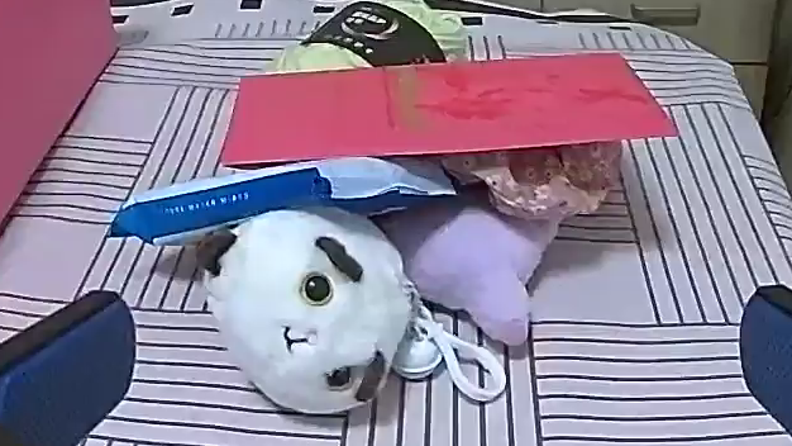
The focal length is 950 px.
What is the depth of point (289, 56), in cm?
44.4
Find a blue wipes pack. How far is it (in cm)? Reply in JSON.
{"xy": [258, 197], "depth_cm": 33.2}
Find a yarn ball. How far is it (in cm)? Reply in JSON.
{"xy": [378, 28], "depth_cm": 45.7}
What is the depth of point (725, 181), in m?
0.477
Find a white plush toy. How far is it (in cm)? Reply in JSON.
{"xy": [309, 311], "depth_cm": 30.3}
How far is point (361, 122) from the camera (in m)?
0.378
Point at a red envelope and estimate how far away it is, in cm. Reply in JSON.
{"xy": [448, 110], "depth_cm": 38.7}
